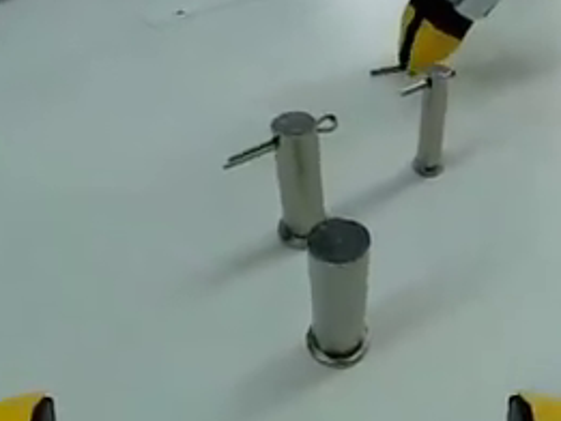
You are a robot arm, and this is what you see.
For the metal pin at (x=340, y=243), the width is 1.8 cm.
